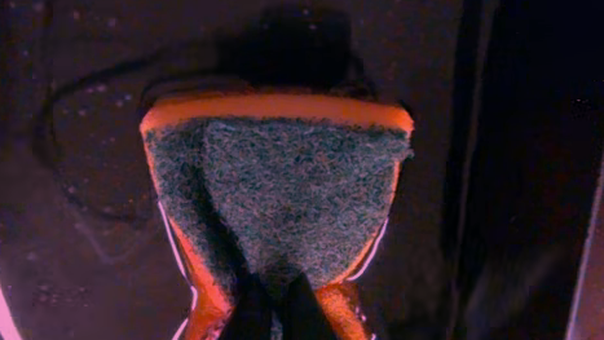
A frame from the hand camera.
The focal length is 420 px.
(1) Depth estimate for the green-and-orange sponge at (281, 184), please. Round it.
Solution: 9 centimetres
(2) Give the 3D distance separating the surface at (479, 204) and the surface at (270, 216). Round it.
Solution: 6 centimetres
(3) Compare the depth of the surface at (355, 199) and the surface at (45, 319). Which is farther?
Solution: The surface at (45, 319)
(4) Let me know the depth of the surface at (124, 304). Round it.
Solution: 12 centimetres
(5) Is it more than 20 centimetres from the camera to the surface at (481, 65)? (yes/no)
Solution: No
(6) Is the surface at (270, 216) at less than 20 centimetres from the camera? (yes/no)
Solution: Yes
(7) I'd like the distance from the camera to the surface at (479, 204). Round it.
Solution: 11 centimetres
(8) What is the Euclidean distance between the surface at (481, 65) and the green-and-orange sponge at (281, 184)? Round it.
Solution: 6 centimetres
